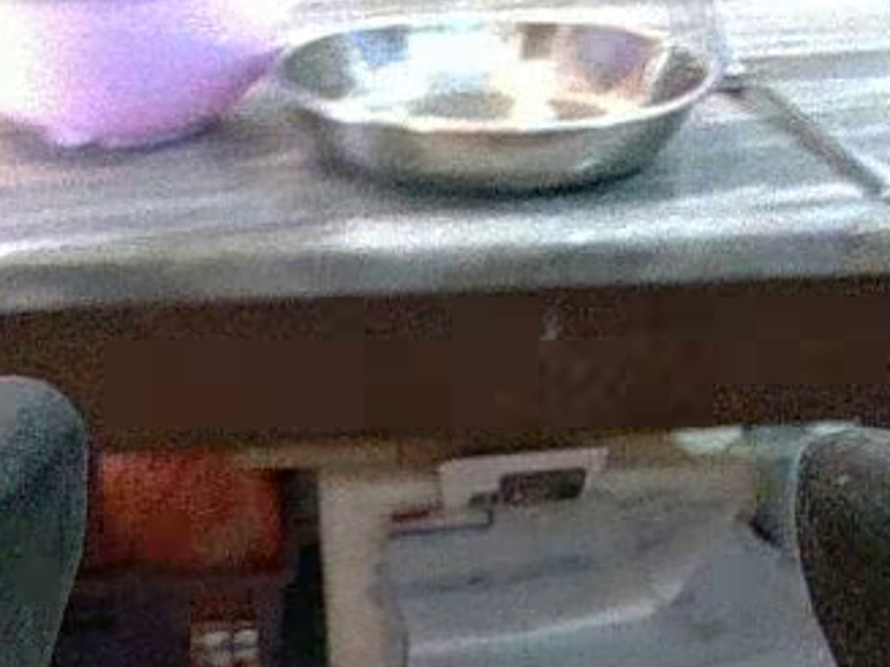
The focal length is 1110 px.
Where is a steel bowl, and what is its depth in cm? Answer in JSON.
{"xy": [477, 104], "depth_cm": 43.7}
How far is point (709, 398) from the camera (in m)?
0.387
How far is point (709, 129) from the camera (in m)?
0.424
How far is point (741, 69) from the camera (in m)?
0.490
